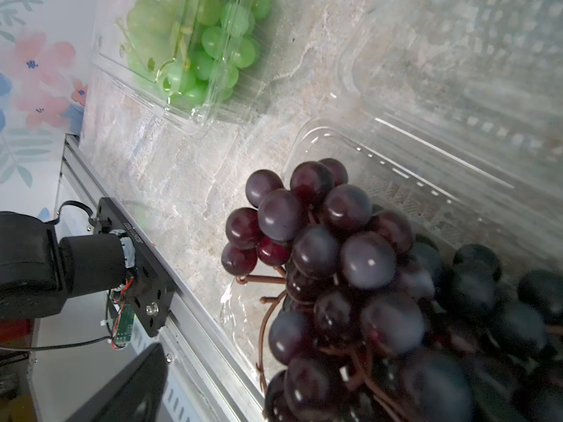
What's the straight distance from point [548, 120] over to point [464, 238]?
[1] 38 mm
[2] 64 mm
[2] 64 mm
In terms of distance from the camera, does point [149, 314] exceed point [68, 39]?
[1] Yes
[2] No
[2] No
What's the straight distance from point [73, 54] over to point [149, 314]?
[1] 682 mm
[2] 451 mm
[2] 451 mm
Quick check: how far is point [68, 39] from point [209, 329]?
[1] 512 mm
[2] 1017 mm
[1] 512 mm
